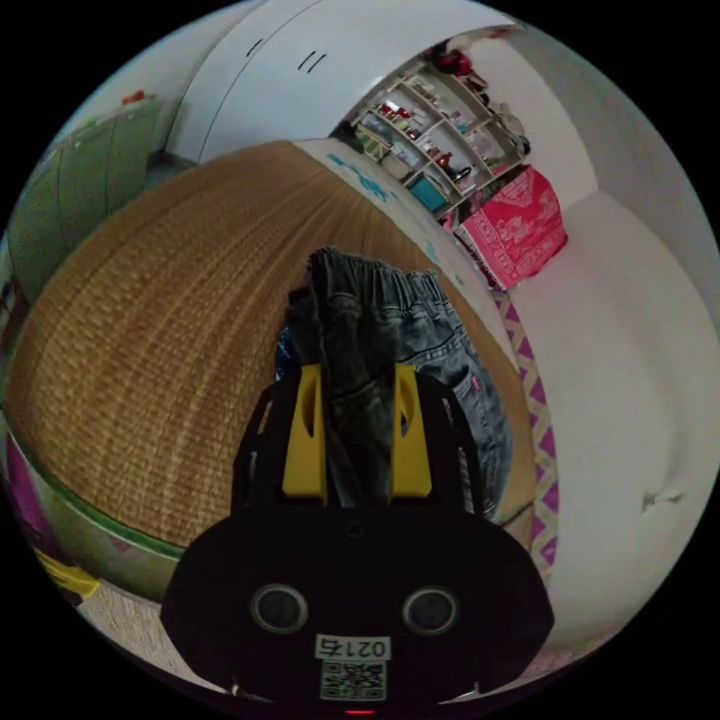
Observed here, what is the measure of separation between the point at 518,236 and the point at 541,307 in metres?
0.799

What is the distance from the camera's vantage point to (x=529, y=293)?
6.129ft

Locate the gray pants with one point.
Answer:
(442, 337)

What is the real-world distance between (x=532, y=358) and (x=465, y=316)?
1282 millimetres

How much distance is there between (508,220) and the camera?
156.8cm

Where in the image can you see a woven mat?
[165, 337]

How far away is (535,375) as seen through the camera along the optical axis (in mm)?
1573

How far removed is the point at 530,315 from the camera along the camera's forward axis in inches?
70.78

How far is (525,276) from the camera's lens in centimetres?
189.9

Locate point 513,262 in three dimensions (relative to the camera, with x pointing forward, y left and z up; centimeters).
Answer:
(184.0, -164.9, 114.5)

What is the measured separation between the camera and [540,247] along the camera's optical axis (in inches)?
65.78

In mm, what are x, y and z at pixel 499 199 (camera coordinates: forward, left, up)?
(1455, -1339, 1650)

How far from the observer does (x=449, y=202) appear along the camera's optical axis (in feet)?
6.028

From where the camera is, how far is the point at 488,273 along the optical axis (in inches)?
78.48

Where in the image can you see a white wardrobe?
(300, 82)
